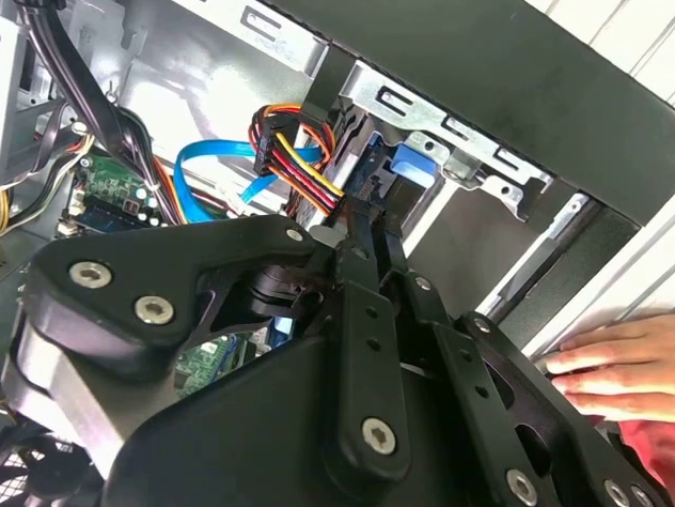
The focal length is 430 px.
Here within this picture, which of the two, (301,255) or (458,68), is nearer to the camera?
(301,255)

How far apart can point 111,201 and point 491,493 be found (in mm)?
327

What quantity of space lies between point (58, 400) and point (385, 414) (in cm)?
5.4

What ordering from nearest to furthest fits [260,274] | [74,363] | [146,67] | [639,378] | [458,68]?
[74,363]
[260,274]
[458,68]
[146,67]
[639,378]

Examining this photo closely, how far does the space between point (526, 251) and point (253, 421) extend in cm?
13.9

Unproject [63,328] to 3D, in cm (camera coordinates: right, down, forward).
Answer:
(-4.3, 1.2, 6.5)

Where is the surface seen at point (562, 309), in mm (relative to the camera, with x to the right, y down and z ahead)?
(93, 23, 173)

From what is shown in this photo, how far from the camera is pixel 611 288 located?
0.385 metres

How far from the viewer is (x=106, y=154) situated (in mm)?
304

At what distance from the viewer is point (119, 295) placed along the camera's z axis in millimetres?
68

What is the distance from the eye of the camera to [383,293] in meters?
0.129

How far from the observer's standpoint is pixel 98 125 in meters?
0.188

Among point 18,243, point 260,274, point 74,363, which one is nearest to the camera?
point 74,363

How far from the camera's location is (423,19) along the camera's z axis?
12.1 cm

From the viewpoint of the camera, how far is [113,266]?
2.86 inches

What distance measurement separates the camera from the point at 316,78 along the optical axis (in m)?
0.133

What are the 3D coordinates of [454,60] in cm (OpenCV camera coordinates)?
(3.5, -5.8, 12.6)

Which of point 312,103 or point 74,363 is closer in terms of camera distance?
point 74,363

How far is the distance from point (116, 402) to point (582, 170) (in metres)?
0.151

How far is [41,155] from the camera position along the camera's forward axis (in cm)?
23.1

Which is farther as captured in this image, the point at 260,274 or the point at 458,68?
the point at 458,68

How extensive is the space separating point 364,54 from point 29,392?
0.381 ft

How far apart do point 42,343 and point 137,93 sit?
0.276 m
